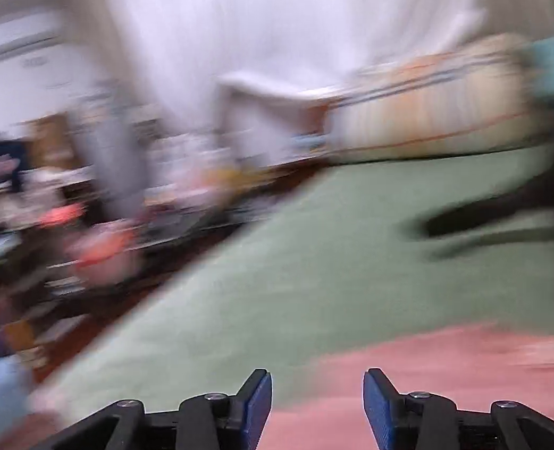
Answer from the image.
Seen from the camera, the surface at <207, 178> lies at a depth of 137cm.
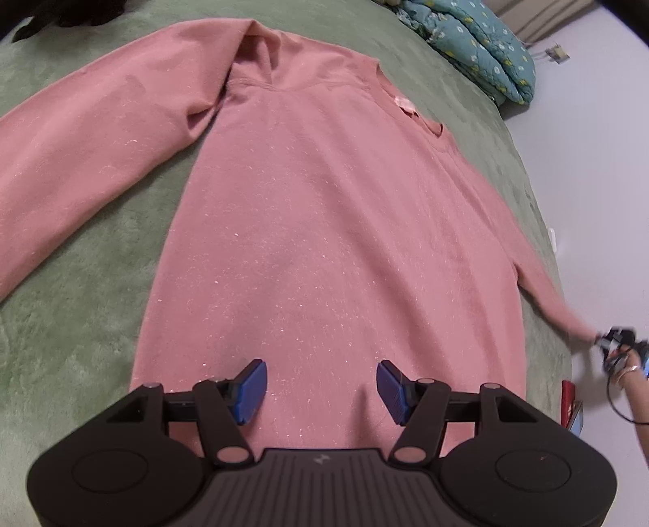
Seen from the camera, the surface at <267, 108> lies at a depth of 22cm.
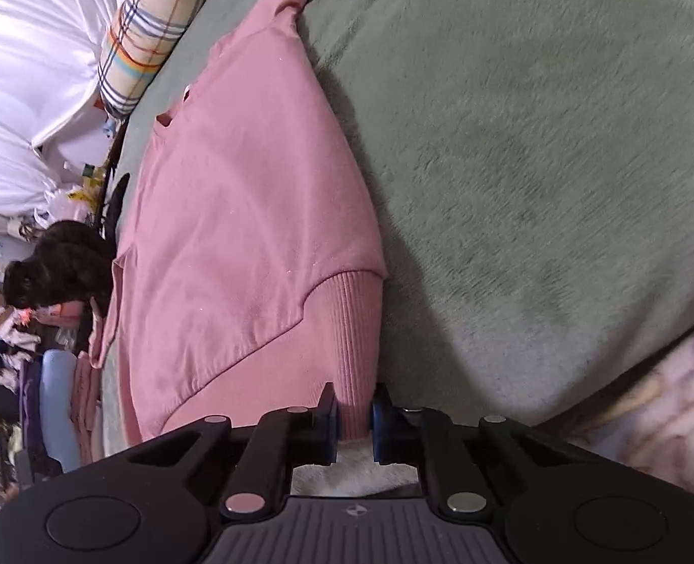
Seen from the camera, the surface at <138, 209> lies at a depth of 56cm.
